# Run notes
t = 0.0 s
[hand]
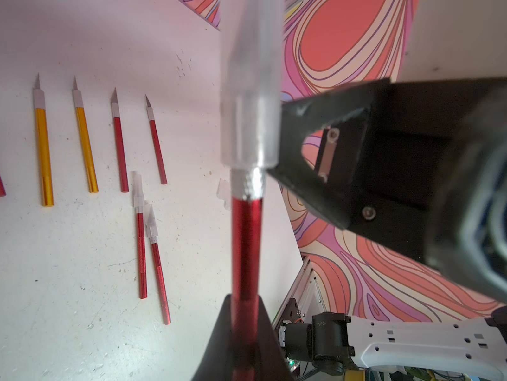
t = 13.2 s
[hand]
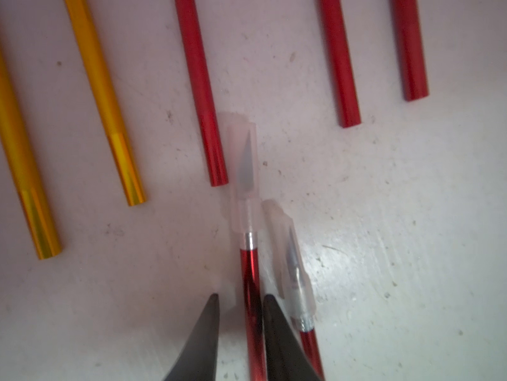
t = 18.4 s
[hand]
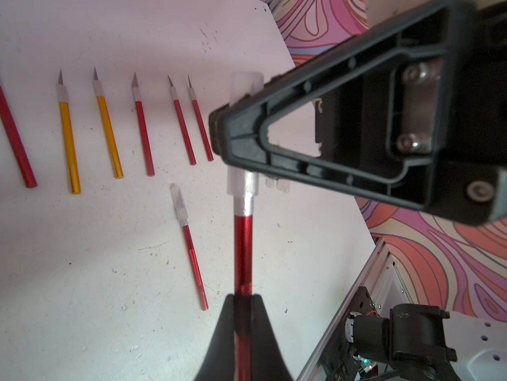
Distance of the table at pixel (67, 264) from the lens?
18.0 centimeters
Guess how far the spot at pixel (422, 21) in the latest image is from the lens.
7.1 centimeters
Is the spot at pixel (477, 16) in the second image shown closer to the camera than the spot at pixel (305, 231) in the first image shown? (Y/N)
Y
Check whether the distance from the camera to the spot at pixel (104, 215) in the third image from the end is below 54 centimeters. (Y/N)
Y
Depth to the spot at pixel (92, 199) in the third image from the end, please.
22.3 centimeters
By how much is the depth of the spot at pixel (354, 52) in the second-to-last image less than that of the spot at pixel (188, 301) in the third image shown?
14.7 centimeters
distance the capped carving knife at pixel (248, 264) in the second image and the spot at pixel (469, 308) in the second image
11.4 centimeters
